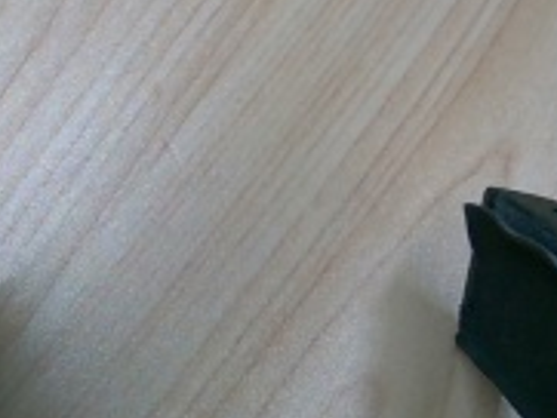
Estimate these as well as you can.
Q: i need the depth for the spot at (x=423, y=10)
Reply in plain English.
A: In camera coordinates, the spot at (x=423, y=10) has a depth of 138 millimetres.
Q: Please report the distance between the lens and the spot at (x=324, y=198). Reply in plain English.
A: The spot at (x=324, y=198) sits 115 millimetres from the camera.
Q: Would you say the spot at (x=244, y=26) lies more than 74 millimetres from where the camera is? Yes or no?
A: yes
